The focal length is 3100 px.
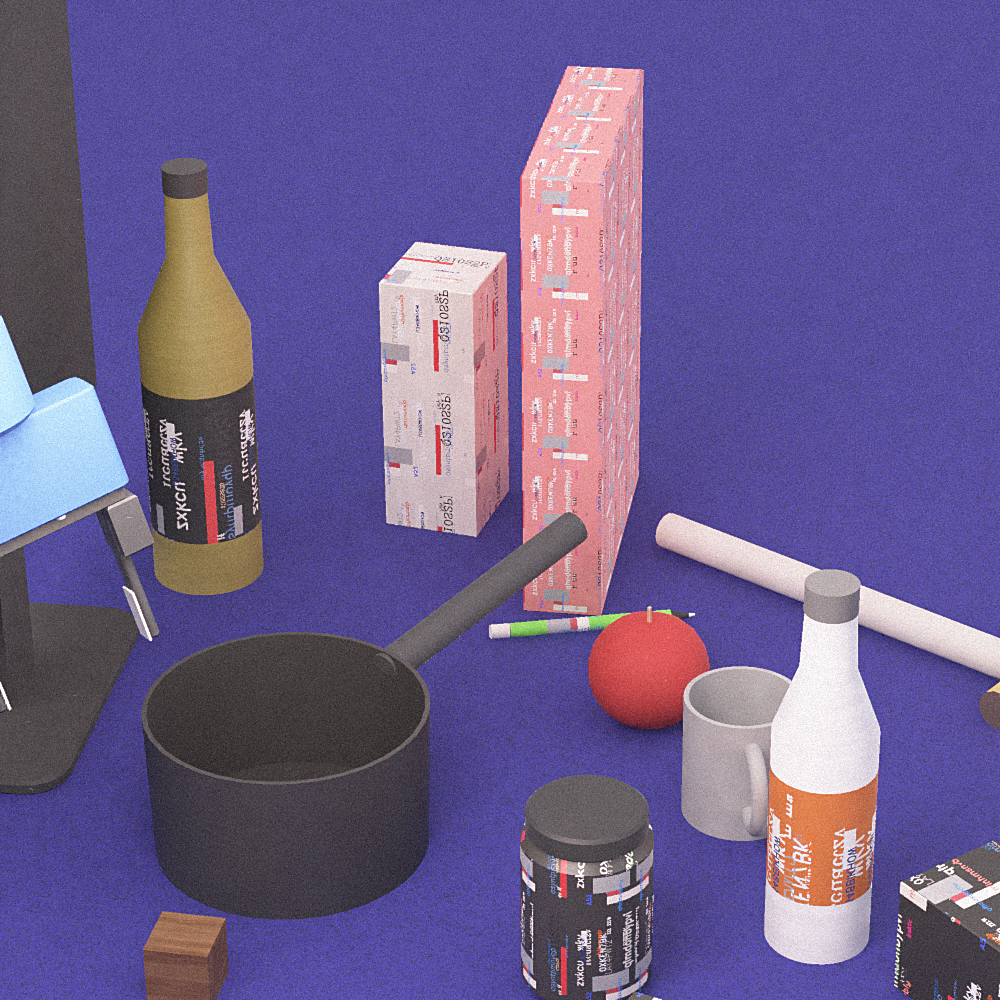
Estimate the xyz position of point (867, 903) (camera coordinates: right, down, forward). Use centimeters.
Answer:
(20.8, 22.8, 175.2)

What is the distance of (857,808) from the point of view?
1709mm

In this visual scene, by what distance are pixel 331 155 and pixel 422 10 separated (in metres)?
0.408

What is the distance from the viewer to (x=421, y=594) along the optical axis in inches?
83.83

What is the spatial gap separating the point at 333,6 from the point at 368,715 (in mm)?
1462

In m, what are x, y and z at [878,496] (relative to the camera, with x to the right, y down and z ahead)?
(0.275, -0.003, 2.249)

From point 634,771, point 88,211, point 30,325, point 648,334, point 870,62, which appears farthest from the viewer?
point 870,62

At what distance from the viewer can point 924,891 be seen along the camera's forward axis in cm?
169.1

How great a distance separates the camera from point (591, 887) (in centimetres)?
167.1

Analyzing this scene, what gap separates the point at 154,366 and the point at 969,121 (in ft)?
3.651

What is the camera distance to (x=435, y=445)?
2.176m

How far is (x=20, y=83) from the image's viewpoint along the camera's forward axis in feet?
6.606

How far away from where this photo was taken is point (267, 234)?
2687mm

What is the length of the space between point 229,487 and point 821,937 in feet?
1.866

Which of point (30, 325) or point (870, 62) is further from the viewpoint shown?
point (870, 62)

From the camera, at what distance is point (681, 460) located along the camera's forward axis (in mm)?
2302

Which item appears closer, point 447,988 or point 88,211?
point 447,988
